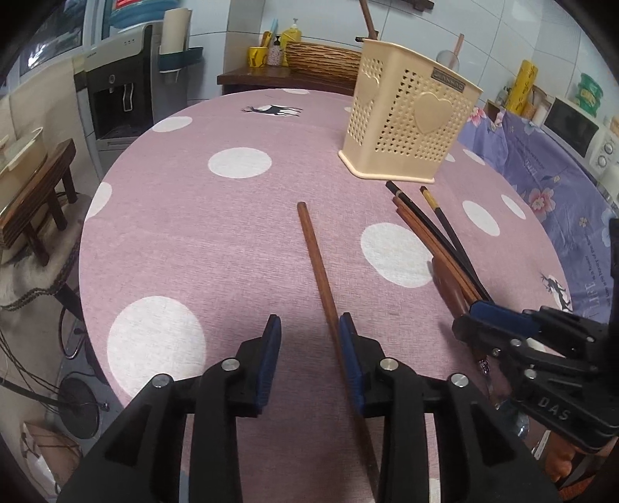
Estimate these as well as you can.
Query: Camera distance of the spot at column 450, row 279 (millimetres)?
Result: 166 mm.
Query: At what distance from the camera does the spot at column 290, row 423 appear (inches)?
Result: 4.0 in.
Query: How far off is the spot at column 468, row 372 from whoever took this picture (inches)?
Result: 5.2 in.
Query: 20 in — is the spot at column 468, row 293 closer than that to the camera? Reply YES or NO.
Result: YES.
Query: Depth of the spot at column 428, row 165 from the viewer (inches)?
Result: 10.2 in.
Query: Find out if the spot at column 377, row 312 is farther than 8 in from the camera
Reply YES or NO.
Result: NO.
